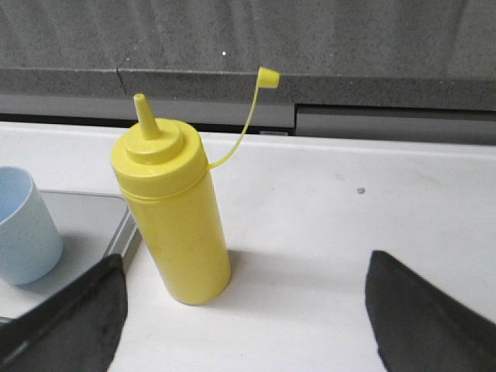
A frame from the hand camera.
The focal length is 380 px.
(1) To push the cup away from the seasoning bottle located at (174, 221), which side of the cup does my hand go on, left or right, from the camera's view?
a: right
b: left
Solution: a
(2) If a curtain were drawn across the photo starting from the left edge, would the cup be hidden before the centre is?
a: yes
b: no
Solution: a
